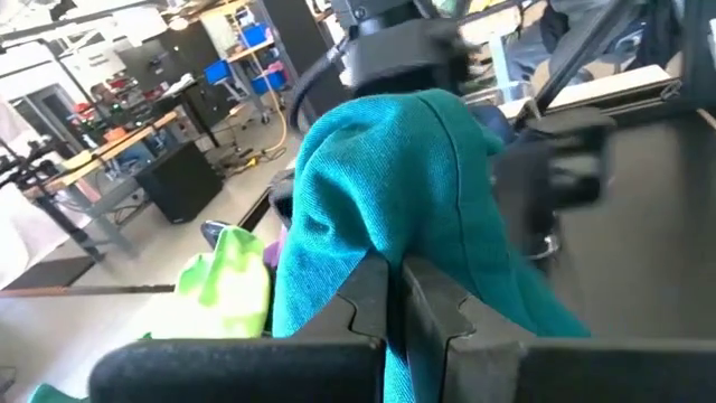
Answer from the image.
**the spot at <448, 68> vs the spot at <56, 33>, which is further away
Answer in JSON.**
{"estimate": "spot at <56, 33>"}

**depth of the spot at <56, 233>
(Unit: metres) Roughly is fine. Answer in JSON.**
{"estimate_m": 4.0}

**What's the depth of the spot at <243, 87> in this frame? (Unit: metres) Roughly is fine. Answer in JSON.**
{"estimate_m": 5.2}

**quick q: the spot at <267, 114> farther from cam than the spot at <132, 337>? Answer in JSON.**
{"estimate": true}

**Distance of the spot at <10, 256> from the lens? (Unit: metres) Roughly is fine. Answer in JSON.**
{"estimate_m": 3.7}

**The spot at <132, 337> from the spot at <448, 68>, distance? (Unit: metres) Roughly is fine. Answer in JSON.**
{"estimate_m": 2.7}

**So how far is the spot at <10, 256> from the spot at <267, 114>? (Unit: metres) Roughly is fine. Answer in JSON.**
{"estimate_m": 3.3}

